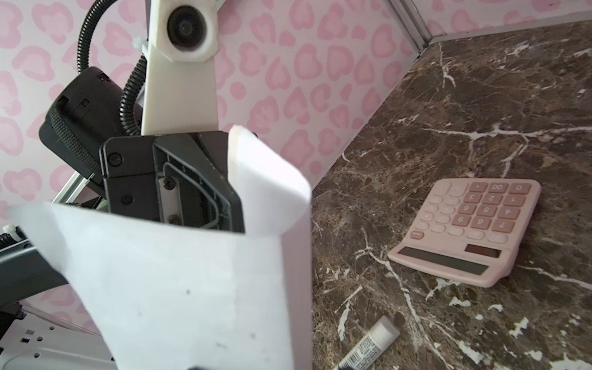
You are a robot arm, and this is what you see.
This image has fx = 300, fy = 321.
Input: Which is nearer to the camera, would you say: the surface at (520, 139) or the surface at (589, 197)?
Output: the surface at (589, 197)
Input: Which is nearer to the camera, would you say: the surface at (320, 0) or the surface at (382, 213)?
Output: the surface at (382, 213)
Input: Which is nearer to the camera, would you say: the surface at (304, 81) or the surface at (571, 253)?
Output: the surface at (571, 253)
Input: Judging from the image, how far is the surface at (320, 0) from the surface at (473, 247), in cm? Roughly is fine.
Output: 55cm
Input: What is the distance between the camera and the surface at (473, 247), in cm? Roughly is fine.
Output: 35cm
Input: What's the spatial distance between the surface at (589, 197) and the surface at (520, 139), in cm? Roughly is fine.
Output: 11cm
